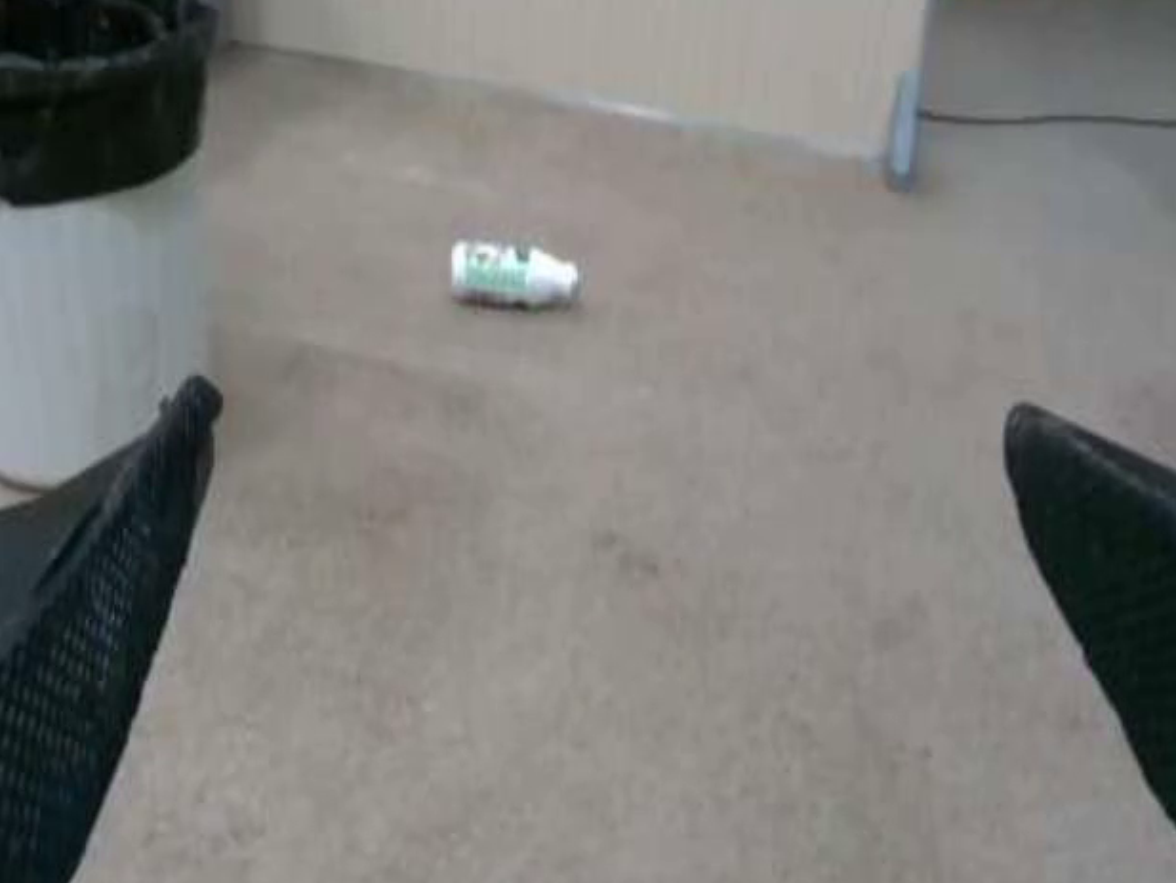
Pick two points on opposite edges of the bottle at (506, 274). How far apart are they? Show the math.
Actual size ≈ 13.7 cm
Endpoints: (453, 271), (580, 279)
Size in pixels = √((580 - 453)² + (279 - 271)²) = 127 px
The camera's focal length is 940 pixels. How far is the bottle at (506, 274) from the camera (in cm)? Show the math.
Depth = focal length × actual size / size in pixels = 940 × 13.7 / 127 = 101.4 cm
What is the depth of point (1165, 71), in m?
2.333
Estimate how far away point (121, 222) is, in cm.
65.4
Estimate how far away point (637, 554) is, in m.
0.719
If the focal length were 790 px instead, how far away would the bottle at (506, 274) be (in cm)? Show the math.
Depth = focal length × actual size / size in pixels = 790 × 13.7 / 127 = 85.2 cm
